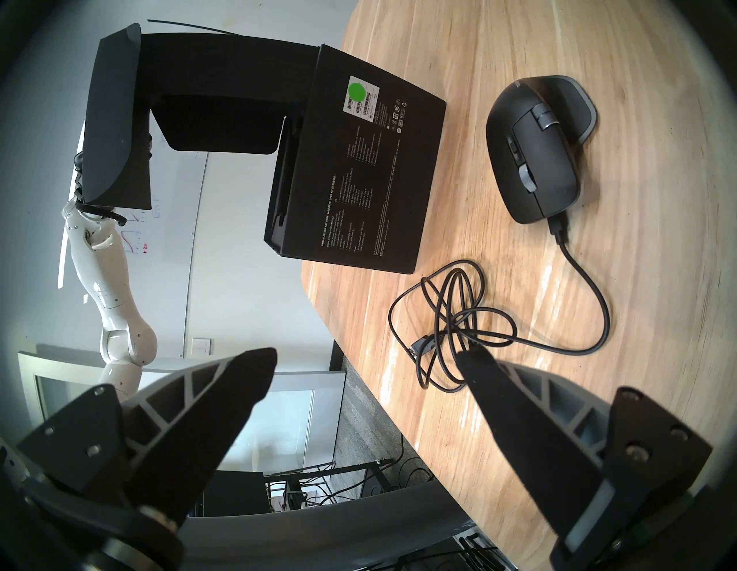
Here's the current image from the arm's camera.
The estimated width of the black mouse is 0.065m.
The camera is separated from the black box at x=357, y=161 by 0.276m.
